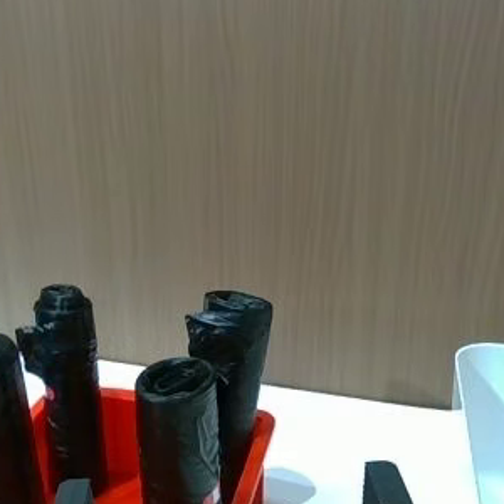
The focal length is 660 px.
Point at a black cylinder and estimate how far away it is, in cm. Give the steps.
Pixel: (173, 390)
Endpoints: (143, 497), (219, 493)
Size in pixels = √((219 − 143)² + (497 − 493)²) = 76 px
True size ≈ 4.1 cm
Depth = focal length × true size ÷ size in pixels = 660 × 4.1 ÷ 76 = 35.6 cm
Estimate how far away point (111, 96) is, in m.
0.607
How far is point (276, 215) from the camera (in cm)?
59.9
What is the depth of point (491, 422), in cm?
49.1
